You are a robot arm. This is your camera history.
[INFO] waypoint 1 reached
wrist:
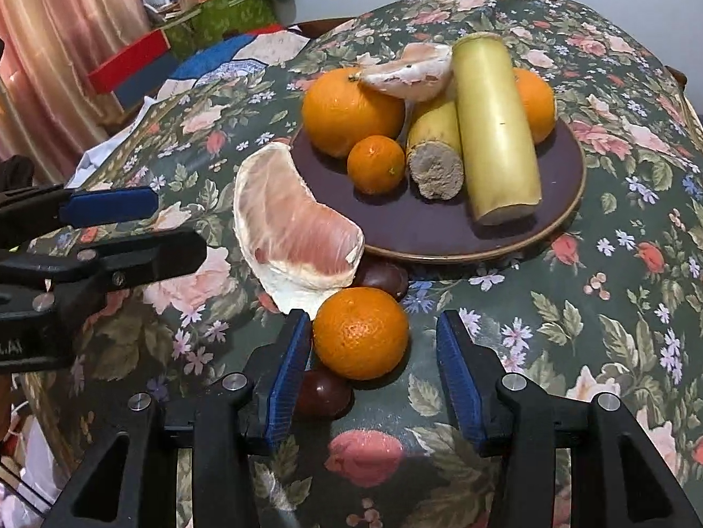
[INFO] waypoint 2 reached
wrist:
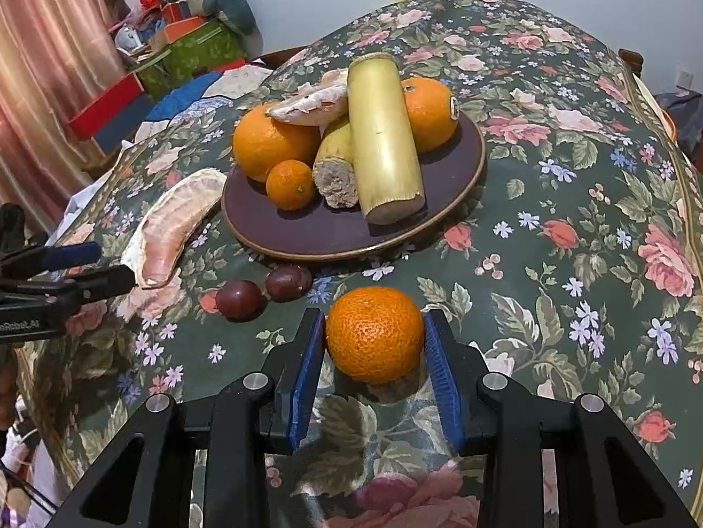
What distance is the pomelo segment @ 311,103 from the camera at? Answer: ~195 millimetres.
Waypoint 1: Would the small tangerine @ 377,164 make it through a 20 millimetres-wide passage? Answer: No.
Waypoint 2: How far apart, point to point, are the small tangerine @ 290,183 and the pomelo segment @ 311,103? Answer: ~53 millimetres.
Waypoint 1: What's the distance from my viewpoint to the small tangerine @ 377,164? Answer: ~174 millimetres.
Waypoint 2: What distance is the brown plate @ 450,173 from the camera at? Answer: ~210 millimetres.
